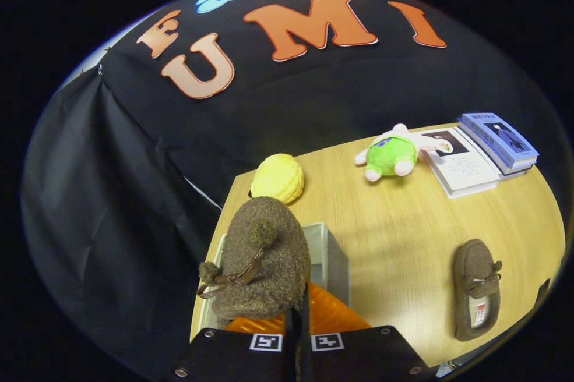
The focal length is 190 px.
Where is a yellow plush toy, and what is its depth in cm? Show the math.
Location: (278, 178)
Endpoints: (255, 172), (303, 182)
Span in pixels = √((303 − 255)² + (182 − 172)²) = 49 px
Actual span ≈ 13.7 cm
Distance from the camera = focal length × actual span ÷ span in pixels = 190 × 13.7 ÷ 49 = 53.1 cm
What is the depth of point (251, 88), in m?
0.551
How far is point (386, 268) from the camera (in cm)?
33.0
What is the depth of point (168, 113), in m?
0.607
